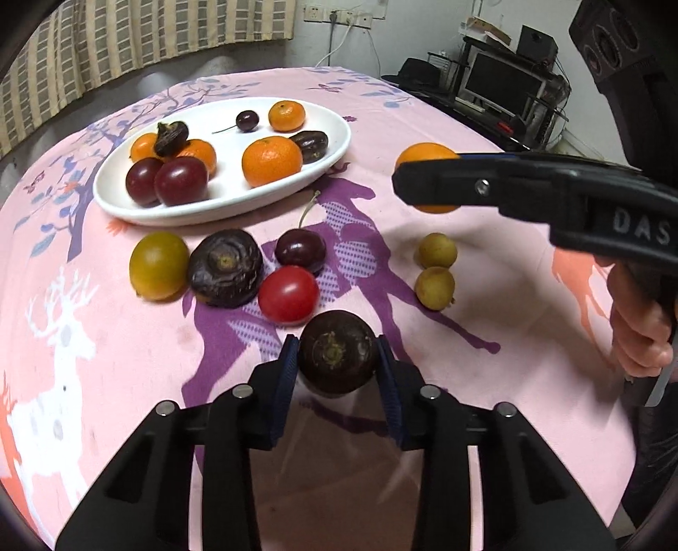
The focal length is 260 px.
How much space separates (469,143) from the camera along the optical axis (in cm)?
30.7

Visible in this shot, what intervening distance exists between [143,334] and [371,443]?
0.447 feet

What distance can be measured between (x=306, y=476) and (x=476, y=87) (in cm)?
166.7

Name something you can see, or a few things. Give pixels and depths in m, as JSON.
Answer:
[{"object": "yellow-green fruit", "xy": [159, 265], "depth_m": 0.117}, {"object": "pink tablecloth", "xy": [487, 382], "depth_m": 0.122}, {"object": "dark wrinkled fruit", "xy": [337, 351], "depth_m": 0.103}, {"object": "red tomato", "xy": [288, 293], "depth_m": 0.119}, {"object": "cherry", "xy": [300, 251], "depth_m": 0.140}]

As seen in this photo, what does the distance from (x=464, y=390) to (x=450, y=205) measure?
9.7 centimetres

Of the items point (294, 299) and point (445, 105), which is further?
point (445, 105)

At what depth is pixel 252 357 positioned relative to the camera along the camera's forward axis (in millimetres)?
124

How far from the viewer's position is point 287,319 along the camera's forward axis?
0.401 feet

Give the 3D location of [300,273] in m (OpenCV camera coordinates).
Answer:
(-0.017, -0.003, 0.125)

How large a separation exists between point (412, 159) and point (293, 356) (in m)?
0.10

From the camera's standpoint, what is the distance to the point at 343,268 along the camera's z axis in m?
0.16

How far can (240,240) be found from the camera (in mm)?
136

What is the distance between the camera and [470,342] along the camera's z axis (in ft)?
0.46

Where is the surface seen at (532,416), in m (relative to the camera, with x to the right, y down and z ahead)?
(0.118, 0.083, 0.106)

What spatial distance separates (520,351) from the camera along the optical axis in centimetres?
13.4

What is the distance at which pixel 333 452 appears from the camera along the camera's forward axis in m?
0.10

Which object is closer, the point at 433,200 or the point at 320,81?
the point at 433,200

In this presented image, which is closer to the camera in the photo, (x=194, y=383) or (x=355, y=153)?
(x=194, y=383)
